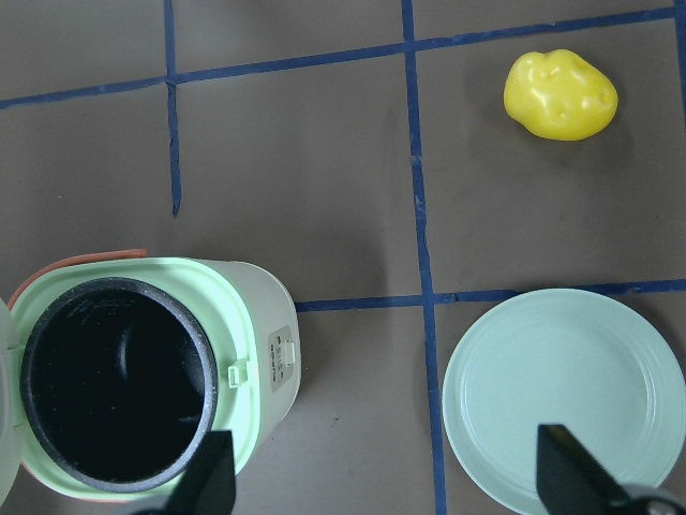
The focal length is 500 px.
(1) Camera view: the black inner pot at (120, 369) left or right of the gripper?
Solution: left
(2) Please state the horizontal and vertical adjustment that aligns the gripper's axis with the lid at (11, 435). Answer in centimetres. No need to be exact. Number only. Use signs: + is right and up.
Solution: -24, -8
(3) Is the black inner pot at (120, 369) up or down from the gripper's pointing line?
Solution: down
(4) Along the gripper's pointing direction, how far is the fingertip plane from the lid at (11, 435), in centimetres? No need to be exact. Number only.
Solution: 16
